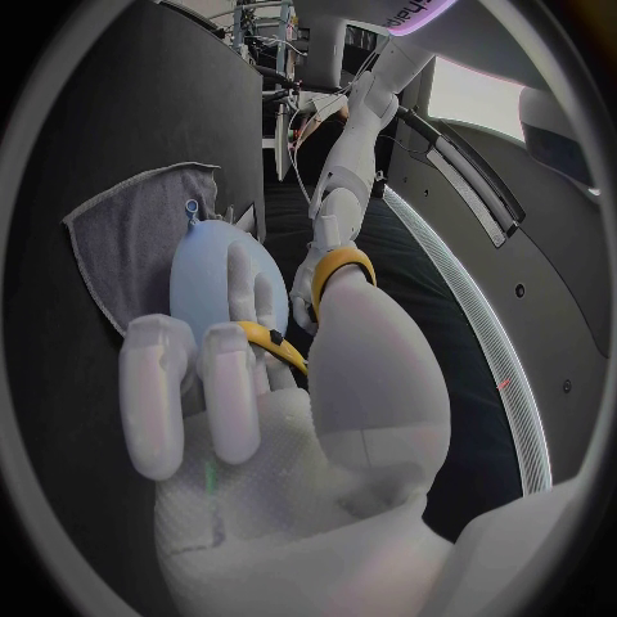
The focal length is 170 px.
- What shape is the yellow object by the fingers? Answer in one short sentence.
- It is a curved, ring-like band.
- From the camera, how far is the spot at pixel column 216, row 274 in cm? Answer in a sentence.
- The range from the camera to the spot at pixel column 216, row 274 is 16.1 centimeters.
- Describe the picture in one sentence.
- A wrist camera view shows a white robot hand with a yellow ring-like object at its fingers, near a light blue balloon and a grey cloth, with another robot arm behind.
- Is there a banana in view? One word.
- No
